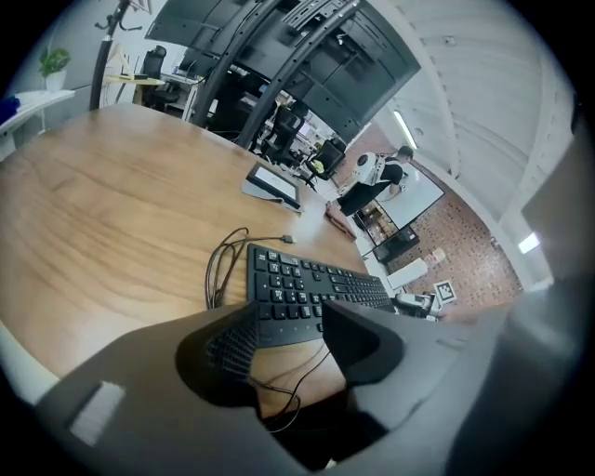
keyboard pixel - (316, 284)
